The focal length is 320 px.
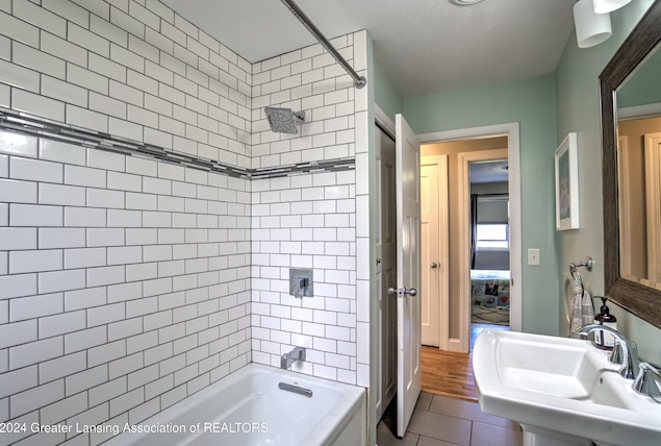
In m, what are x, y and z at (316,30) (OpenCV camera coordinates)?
(-0.05, -0.72, 1.21)

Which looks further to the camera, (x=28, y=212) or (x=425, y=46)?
(x=425, y=46)

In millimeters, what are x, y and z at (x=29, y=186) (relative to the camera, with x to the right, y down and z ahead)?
(-1015, -124, 1084)

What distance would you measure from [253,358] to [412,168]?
1698 mm

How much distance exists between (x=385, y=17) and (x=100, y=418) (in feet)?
7.28

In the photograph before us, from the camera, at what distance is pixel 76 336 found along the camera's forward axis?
1200 mm

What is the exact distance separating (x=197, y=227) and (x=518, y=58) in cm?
223

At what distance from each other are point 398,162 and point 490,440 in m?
1.85

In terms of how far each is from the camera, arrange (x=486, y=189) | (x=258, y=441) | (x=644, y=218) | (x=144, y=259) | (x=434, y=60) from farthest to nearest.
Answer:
(x=486, y=189), (x=434, y=60), (x=258, y=441), (x=144, y=259), (x=644, y=218)

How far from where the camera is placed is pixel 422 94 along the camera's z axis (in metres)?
2.62

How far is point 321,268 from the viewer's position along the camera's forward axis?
1.86m

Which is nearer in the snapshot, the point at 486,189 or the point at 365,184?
the point at 365,184

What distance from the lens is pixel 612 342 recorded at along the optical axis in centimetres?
125

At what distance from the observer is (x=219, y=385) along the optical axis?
178 cm

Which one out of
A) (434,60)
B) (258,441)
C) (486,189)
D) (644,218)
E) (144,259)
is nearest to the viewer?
(644,218)

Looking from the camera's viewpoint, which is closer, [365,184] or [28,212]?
[28,212]

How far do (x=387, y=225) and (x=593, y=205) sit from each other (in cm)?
125

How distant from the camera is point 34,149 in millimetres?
1098

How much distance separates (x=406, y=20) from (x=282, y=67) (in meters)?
0.77

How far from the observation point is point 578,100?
169 centimetres

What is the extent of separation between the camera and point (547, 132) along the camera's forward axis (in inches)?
88.3

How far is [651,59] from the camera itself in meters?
1.01

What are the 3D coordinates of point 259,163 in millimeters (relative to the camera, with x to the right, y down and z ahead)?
(-455, -385, 2064)
